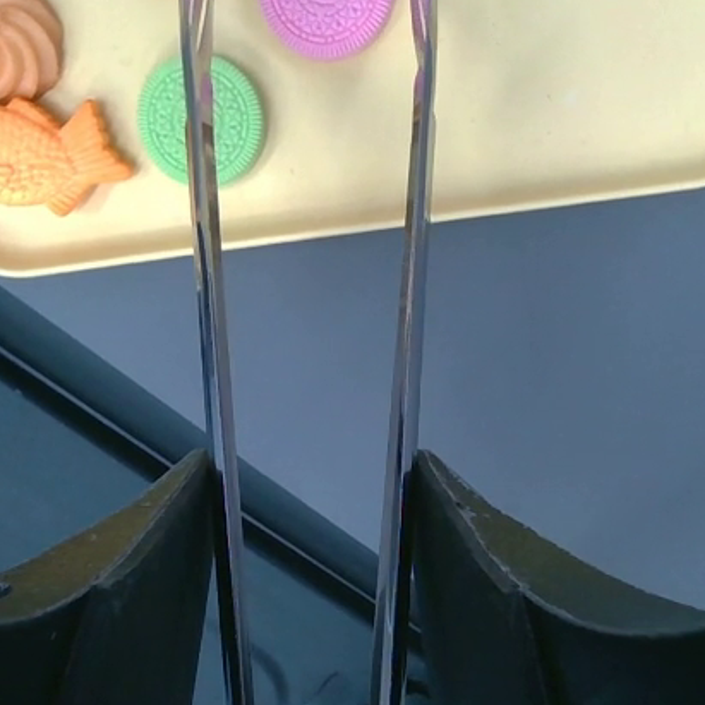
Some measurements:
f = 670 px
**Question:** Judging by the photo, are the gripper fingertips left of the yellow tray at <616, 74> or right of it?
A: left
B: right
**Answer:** A

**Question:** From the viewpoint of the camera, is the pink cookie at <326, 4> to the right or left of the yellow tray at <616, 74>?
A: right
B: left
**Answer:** B

